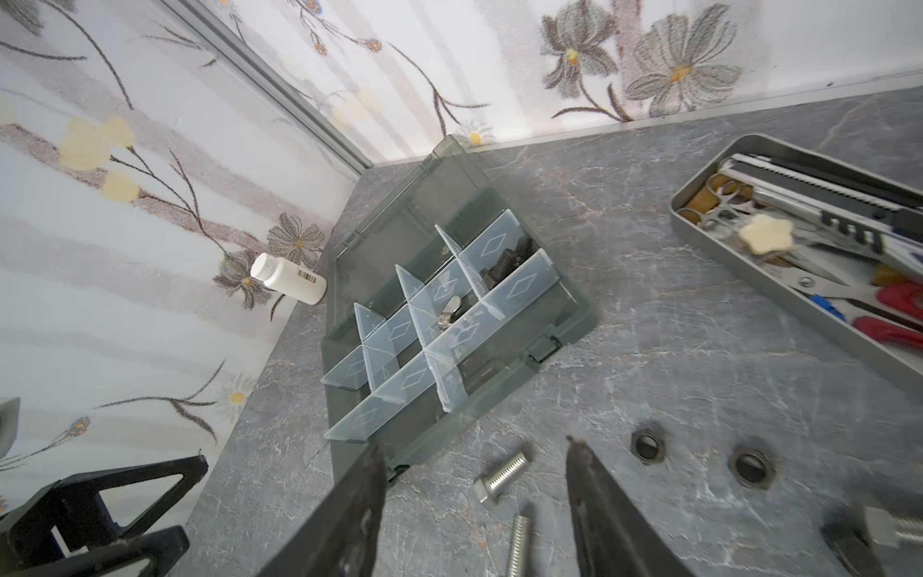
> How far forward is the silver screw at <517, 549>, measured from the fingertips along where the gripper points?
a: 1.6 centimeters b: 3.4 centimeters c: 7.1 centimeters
c
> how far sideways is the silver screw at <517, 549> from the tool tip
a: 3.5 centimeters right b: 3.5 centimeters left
a
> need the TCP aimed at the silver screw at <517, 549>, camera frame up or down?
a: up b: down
b
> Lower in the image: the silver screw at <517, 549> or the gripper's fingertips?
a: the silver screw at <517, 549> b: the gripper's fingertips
a
